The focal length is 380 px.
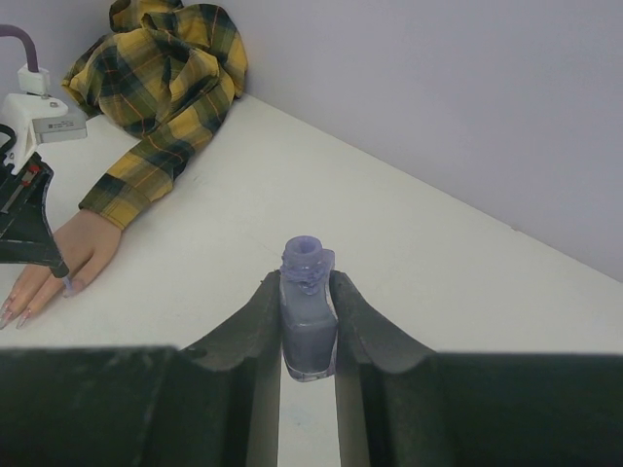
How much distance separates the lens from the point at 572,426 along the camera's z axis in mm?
31

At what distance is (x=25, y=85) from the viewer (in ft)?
1.028

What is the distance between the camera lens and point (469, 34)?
0.432m

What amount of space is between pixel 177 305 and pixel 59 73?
0.527 m

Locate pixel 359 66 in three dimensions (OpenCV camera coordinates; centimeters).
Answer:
(6.8, -24.8, 54.6)

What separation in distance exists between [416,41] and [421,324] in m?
0.351

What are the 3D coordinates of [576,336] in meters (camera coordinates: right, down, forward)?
(0.314, 0.116, 0.446)

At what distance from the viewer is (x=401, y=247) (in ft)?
1.699

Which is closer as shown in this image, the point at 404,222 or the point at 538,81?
the point at 538,81

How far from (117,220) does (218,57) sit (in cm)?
35.2

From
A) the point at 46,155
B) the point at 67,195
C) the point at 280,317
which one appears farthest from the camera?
the point at 46,155

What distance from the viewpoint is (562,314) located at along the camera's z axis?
463 millimetres

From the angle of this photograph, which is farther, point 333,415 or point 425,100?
point 425,100

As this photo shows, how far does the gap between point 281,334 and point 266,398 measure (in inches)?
1.35

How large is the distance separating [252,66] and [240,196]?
272mm

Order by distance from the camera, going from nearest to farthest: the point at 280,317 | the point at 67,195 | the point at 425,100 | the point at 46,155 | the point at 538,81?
1. the point at 280,317
2. the point at 538,81
3. the point at 425,100
4. the point at 67,195
5. the point at 46,155

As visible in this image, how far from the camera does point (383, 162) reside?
624 mm

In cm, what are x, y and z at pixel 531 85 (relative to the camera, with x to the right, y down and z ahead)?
(24.7, -17.3, 42.4)

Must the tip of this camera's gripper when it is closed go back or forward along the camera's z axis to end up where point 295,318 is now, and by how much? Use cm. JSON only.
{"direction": "back", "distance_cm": 3.6}

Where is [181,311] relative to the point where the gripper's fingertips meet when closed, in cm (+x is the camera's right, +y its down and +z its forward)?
(-15.4, 7.0, 30.0)

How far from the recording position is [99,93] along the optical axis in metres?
0.619

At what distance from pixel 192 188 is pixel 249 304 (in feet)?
1.655

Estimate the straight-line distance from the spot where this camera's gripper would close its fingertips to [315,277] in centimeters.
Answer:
3.1

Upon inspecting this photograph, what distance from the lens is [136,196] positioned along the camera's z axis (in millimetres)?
513

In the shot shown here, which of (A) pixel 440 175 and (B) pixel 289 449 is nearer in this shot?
(B) pixel 289 449

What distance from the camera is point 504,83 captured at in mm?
440

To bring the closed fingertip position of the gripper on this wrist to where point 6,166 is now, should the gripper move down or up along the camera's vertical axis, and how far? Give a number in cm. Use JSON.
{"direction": "up", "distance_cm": 7.6}
